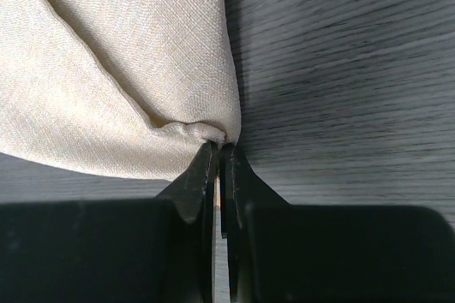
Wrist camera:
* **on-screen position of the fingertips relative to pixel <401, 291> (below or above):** above
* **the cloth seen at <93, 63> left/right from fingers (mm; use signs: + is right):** -61
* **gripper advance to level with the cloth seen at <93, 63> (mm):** 36
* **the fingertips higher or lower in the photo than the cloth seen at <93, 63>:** lower
